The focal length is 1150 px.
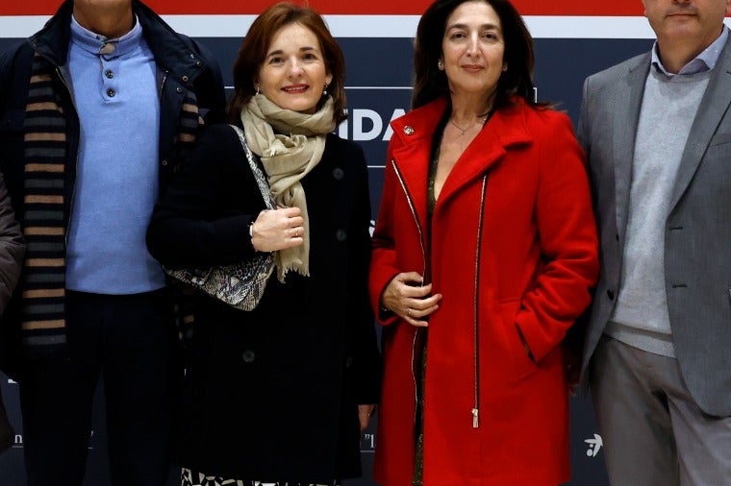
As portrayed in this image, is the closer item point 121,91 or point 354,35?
point 121,91

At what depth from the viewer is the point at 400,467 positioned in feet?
8.57

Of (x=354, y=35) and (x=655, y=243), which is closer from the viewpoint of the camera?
(x=655, y=243)

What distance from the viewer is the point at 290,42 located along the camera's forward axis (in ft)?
8.70

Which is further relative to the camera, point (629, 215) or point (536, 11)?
point (536, 11)

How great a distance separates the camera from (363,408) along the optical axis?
282 cm

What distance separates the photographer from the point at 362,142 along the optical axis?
3.72 m

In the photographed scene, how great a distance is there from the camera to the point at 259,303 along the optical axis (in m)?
2.59

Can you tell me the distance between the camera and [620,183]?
104 inches

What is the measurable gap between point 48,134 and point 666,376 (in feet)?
4.97

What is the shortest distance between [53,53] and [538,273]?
1258 mm

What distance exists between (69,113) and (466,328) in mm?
1075

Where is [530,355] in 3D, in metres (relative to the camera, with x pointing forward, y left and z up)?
(2.55, -0.36, -0.25)

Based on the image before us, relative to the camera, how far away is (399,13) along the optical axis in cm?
369

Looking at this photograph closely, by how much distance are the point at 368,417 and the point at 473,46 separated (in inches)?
35.1

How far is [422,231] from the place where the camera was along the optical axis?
263 cm

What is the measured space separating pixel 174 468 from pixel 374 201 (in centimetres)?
109

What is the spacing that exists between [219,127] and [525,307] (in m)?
0.81

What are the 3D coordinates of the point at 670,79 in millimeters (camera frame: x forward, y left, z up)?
(2658, -665, 355)

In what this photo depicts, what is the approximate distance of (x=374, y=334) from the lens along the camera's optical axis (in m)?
2.80

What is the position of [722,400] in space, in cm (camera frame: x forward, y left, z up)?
(248, -75, -34)
